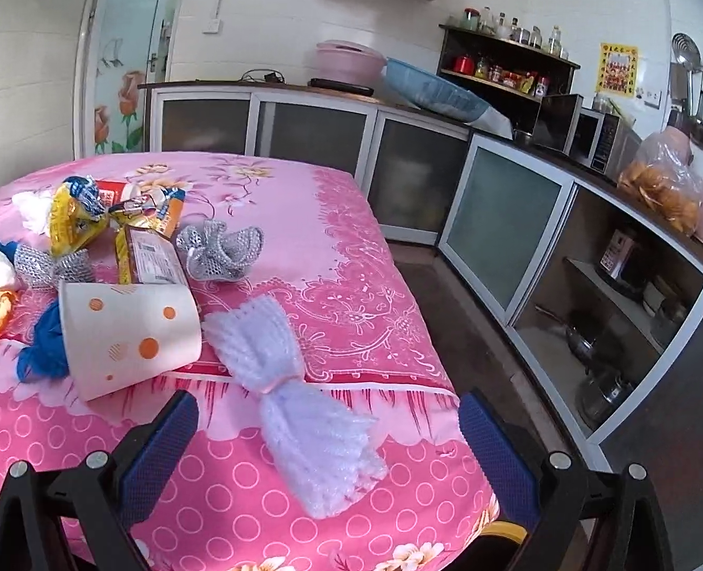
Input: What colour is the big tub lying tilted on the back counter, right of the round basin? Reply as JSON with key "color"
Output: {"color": "blue"}
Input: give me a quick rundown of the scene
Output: A kitchen with a table in front, covered by a patterned cloth and cluttered with wrappers, a paper cup and bundled packing material. Low cabinets with a countertop curve around the back and right, holding basins, a microwave and cookware. Two gripper jaws show at the bottom edge.
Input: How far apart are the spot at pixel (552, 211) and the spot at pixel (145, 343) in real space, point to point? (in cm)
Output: 108.2 centimeters
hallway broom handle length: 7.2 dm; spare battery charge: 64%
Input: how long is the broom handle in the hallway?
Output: The hallway broom handle is 7.2 dm long.
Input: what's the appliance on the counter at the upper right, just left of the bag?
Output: a microwave
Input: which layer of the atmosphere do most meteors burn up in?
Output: the mesosphere
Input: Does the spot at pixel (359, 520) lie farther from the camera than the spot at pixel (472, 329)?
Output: no
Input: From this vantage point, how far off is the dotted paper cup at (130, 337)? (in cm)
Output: 14.0 centimeters
